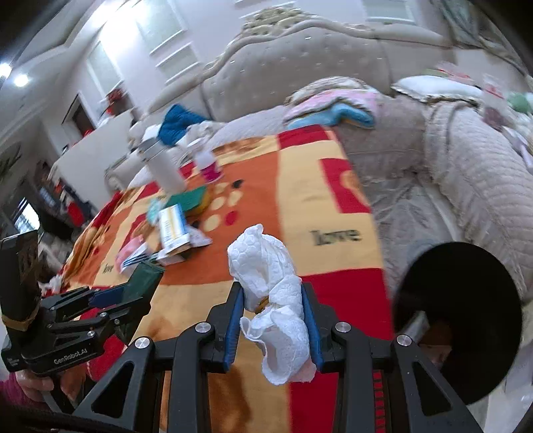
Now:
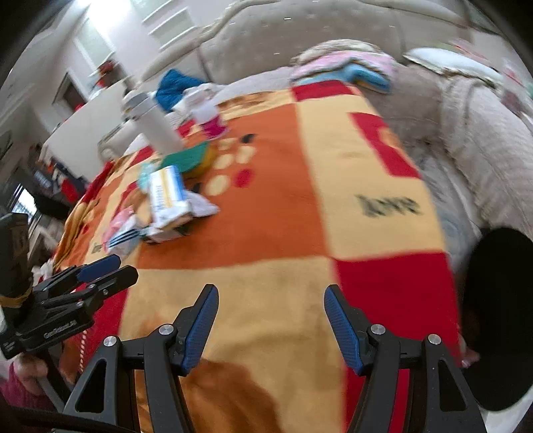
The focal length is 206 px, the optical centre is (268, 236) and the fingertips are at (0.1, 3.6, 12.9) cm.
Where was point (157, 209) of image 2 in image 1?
[165, 239]
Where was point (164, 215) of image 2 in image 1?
[171, 244]
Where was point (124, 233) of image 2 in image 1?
[136, 257]
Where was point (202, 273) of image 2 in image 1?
[198, 288]
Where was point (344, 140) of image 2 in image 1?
[311, 186]
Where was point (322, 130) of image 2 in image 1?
[295, 177]
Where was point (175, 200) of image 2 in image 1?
[179, 234]
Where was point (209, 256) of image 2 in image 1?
[203, 275]
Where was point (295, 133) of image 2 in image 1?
[274, 180]
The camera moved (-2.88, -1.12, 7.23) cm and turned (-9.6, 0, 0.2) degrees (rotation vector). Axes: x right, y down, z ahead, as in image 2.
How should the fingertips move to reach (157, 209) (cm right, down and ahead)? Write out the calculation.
Match in image 1: (165, 239)
Lens distortion: too large to triangulate
Estimated depth ≈ 20.7 cm
Right of the camera ≈ -12.5 cm
Down from the camera ≈ -3.1 cm
Offset = (right, down, depth) − fingertips = (-12.5, -3.1, 20.7) − (0.1, 3.6, 12.9) = (-12.6, -6.7, 7.8) cm
Between the fingers? no
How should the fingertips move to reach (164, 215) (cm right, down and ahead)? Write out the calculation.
Match in image 1: (171, 244)
Lens distortion: small
With the camera's turn undone = (171, 244) rotated by (9.6, 0, -0.2) degrees = (170, 210)
Shift in x = 170 − 164 = 6 px, too small to triangulate
Estimated depth ≈ 19.8 cm
Right of the camera ≈ -11.0 cm
Down from the camera ≈ -2.3 cm
Offset = (right, down, depth) − fingertips = (-11.0, -2.3, 19.8) − (0.1, 3.6, 12.9) = (-11.1, -5.9, 6.9) cm
Between the fingers? no
